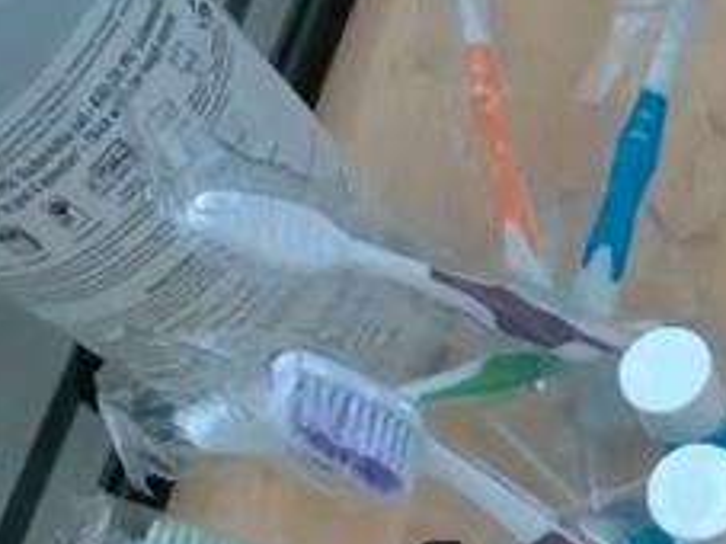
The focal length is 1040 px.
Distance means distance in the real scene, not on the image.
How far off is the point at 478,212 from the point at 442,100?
0.227 ft

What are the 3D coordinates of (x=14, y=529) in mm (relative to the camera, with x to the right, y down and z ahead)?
(-553, 419, 1747)

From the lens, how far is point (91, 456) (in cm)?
174.8

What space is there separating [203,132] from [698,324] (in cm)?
17.0

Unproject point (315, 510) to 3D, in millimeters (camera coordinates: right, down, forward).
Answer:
(-17, 87, 381)

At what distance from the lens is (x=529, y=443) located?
1.118ft

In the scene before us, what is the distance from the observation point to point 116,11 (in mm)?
267

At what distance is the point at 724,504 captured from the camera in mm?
206

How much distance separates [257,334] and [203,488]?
0.11 m

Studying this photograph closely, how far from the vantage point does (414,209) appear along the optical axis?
437 millimetres

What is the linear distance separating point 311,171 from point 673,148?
5.65 inches

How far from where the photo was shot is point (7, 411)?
6.289 feet

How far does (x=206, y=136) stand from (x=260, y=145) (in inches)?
0.81

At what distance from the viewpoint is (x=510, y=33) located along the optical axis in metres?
0.47

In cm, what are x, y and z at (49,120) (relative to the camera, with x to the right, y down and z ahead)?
(-7.1, -3.4, 26.3)

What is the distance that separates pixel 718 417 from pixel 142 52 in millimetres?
166

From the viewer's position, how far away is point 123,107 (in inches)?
10.70

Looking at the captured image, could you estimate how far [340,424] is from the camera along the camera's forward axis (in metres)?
0.18
